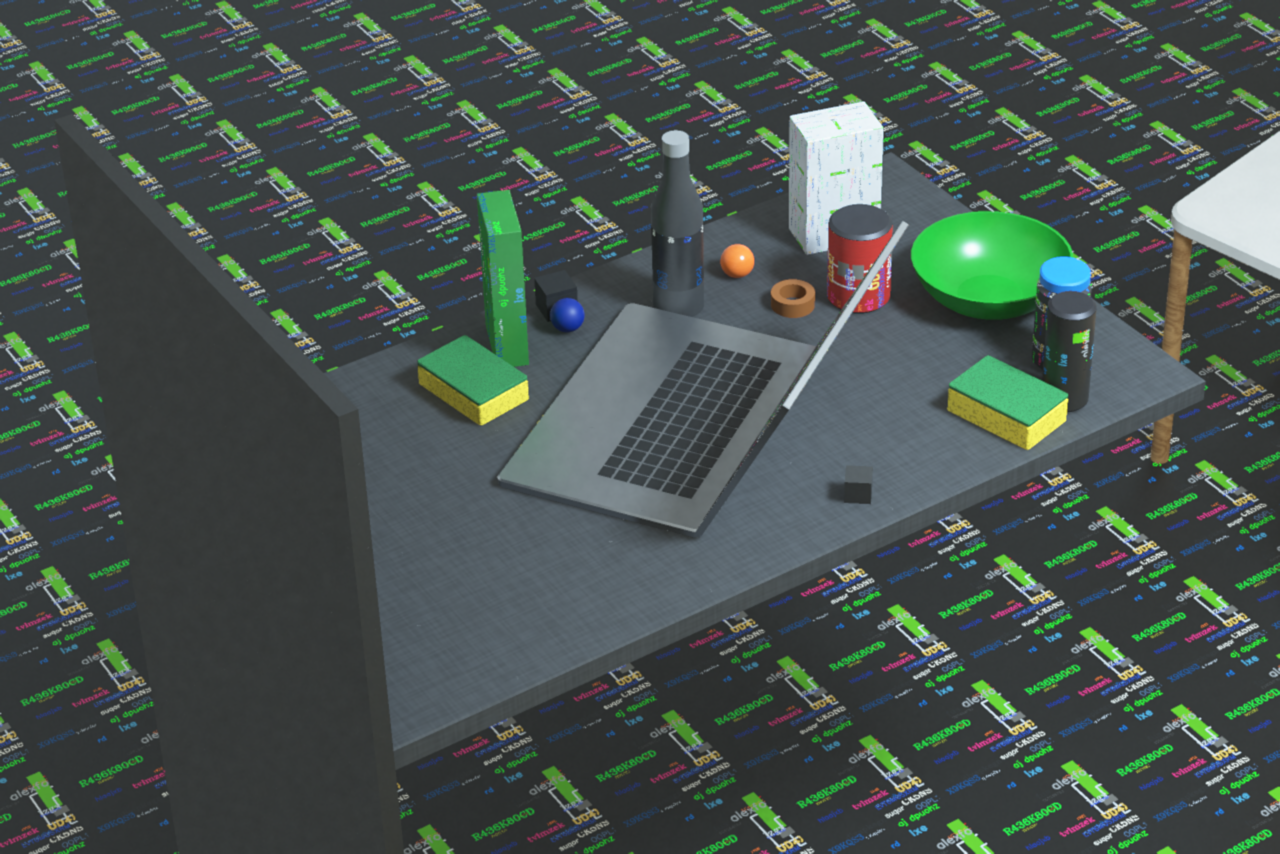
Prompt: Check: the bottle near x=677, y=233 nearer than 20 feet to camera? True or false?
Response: true

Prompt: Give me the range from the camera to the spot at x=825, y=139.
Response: approximately 11.4 feet

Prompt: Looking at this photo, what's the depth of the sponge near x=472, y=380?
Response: approximately 10.9 feet

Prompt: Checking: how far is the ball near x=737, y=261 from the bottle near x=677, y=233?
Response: approximately 0.4 feet

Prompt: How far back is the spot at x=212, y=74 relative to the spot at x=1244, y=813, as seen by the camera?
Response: approximately 5.3 feet

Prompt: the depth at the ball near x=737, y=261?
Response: approximately 11.5 feet

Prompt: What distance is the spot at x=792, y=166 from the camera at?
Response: approximately 11.6 feet

